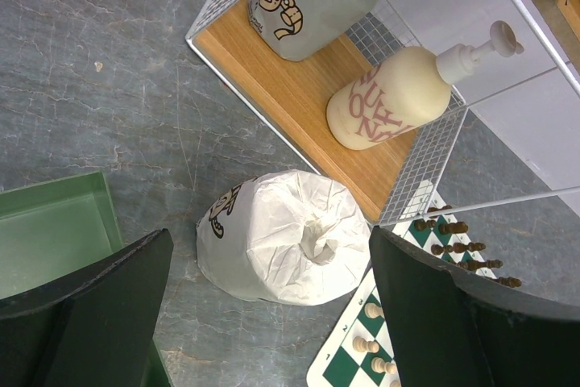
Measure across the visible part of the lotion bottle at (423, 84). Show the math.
Actual size ~ 7.3 cm
Opposite edges: (401, 49), (442, 113)
Size in pixels = sqrt((442 - 401)**2 + (113 - 49)**2) = 76 px
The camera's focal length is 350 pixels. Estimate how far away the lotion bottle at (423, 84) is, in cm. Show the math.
Distance = focal length * actual size / size in pixels = 350 * 7.3 / 76 = 33.6 cm
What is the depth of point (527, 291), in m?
0.602
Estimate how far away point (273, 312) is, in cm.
34.3
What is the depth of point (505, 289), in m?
0.082
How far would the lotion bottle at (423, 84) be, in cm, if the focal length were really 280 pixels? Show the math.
Distance = focal length * actual size / size in pixels = 280 * 7.3 / 76 = 26.9 cm
